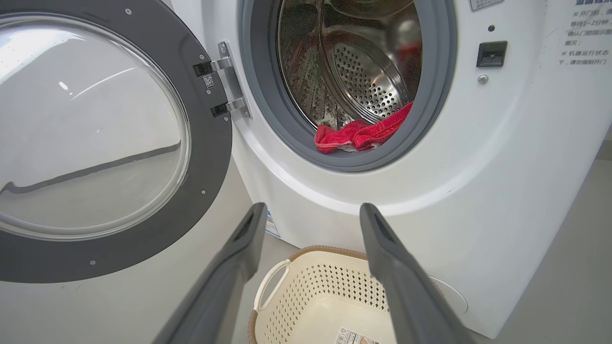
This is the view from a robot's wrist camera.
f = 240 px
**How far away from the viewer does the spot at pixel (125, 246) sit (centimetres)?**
39.7cm.

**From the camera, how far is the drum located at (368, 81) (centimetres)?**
68.1cm.

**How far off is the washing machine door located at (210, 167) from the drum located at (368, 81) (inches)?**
20.1in.

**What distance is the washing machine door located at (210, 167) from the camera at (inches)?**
18.5in.

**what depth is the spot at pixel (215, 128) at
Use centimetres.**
45.7cm.

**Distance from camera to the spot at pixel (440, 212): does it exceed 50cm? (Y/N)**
N.

